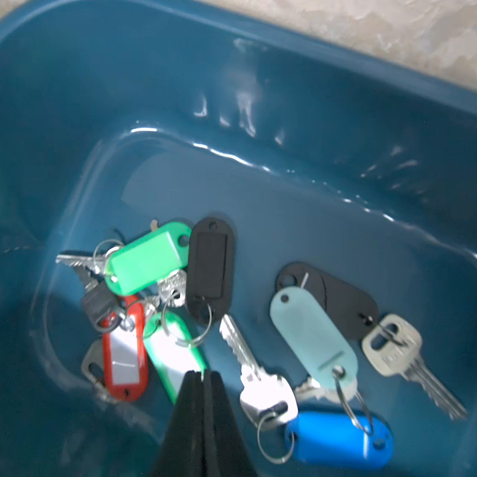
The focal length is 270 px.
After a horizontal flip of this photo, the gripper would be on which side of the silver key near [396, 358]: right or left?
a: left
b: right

b: right

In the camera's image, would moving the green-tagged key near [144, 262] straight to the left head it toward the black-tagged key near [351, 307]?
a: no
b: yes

a: no

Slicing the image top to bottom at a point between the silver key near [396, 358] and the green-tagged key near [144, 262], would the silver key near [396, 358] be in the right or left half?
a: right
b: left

a: right

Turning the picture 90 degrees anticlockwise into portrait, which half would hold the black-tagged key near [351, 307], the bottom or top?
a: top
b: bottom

a: top

